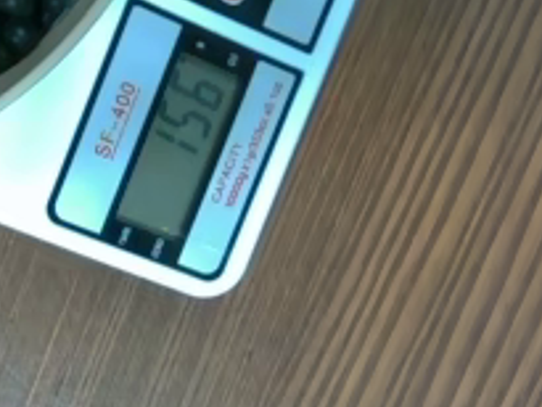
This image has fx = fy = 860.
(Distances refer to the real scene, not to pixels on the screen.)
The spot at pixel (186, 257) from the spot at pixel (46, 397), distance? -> approx. 6.6 cm
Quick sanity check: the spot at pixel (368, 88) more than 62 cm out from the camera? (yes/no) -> no
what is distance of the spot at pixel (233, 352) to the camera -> approx. 27.6 cm
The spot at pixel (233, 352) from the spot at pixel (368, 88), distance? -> approx. 9.4 cm
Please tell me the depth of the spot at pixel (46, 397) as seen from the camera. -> approx. 26.6 cm
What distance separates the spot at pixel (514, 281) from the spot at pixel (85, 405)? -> approx. 14.5 cm
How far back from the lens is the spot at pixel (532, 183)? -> approx. 29.0 cm
